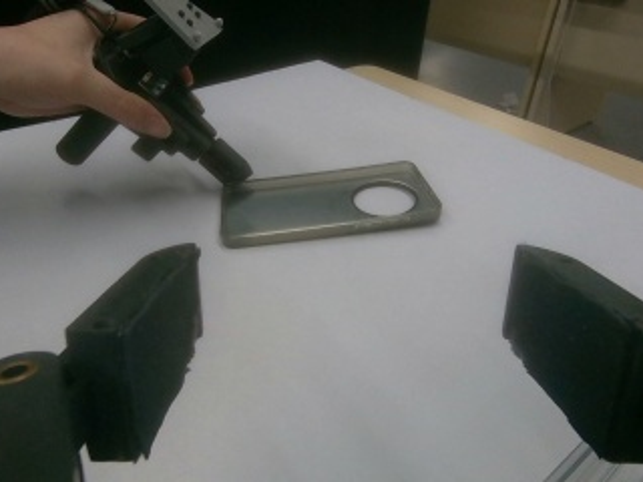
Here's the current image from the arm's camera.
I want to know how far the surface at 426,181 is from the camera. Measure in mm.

373

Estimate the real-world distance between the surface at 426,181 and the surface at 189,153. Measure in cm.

19.6

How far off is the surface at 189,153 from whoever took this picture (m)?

0.338

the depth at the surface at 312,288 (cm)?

28.4

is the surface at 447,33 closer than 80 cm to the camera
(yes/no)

No

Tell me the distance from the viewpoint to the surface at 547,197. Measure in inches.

14.2

